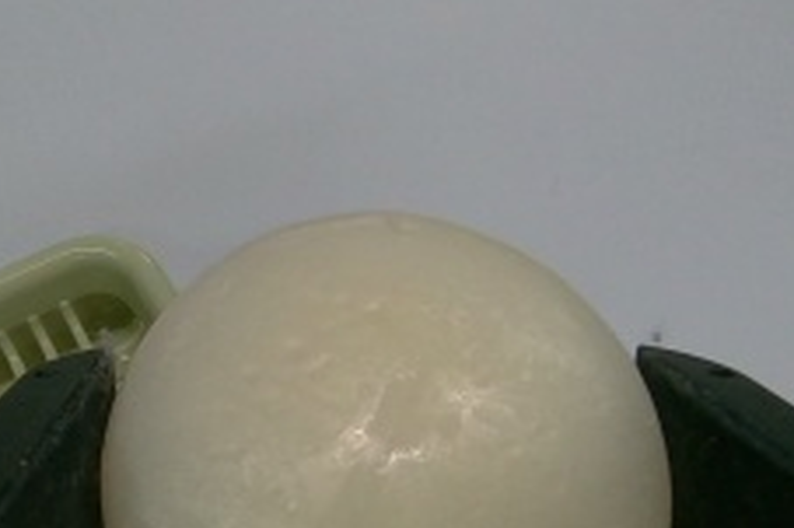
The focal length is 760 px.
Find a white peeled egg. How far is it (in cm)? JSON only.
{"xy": [390, 470], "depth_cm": 7.3}
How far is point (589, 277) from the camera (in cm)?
22.5
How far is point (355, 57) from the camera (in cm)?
26.6
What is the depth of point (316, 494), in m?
0.073
